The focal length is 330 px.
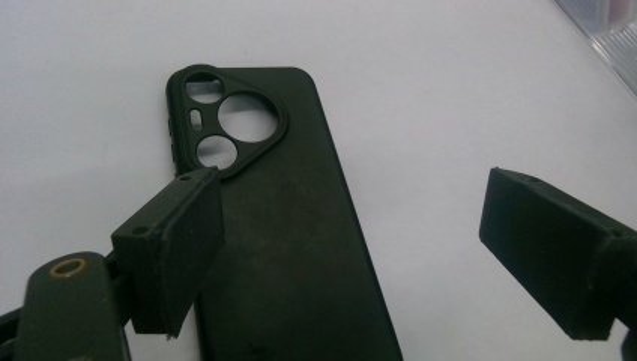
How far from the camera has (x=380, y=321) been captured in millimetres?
140

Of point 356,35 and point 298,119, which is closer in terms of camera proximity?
point 298,119

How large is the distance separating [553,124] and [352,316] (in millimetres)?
223

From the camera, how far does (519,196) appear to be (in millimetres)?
86

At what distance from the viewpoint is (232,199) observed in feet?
0.470

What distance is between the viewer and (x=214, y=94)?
0.170 m

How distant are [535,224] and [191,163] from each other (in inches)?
5.06

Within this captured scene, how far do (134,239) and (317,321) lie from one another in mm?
91

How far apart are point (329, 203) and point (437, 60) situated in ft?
0.506

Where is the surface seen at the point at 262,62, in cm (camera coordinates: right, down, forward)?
(-3.3, -7.0, 19.2)

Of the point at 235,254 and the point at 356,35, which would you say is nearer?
the point at 235,254

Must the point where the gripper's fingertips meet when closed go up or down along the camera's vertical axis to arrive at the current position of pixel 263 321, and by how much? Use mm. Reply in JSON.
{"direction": "down", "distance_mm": 53}

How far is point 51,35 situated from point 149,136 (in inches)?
2.90

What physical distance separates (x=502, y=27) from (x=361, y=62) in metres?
0.157

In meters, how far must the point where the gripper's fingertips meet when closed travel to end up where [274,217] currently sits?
0.047

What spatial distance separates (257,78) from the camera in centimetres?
17.4

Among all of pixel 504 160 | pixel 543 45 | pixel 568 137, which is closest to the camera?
pixel 504 160

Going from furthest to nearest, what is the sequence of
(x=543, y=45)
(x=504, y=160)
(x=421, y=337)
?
(x=543, y=45) → (x=504, y=160) → (x=421, y=337)

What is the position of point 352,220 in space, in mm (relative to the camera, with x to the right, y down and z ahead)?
(16, 19, 156)

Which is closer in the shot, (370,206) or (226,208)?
(226,208)

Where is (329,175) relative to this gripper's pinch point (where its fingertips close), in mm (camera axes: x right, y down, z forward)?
(-4, -5, 50)

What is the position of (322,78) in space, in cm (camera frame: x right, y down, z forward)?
(0.2, -6.3, 20.1)

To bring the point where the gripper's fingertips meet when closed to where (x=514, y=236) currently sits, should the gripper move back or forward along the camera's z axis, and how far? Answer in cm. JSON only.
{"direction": "back", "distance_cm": 2.4}

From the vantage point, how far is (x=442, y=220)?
18.4 centimetres

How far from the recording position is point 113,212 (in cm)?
13.7

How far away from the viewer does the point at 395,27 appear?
0.241 metres

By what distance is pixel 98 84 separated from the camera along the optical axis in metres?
0.158
